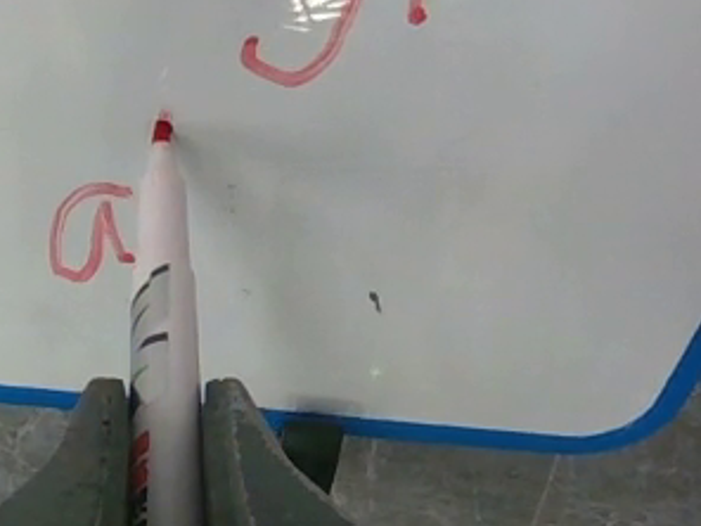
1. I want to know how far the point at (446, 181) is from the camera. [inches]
Approximately 7.5 inches
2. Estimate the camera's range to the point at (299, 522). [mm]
Approximately 92 millimeters
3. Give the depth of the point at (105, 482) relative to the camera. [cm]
Approximately 9.9 centimeters
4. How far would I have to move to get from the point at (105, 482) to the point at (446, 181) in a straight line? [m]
Approximately 0.107 meters
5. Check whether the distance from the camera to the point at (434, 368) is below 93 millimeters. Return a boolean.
False
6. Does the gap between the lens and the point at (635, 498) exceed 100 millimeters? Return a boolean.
True
